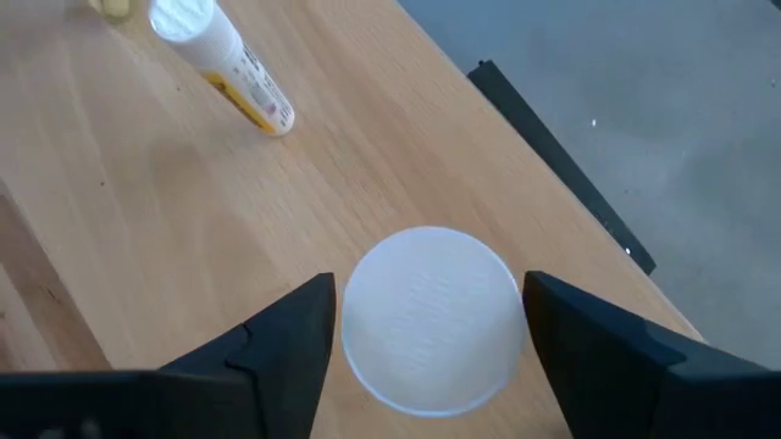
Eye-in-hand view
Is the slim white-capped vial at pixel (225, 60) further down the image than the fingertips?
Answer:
no
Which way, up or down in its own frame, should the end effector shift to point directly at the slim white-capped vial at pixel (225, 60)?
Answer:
up
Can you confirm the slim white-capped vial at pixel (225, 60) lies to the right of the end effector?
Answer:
no
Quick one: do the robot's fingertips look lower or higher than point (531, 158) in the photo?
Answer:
lower
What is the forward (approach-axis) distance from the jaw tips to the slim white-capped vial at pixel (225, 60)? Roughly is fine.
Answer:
roughly 3 centimeters
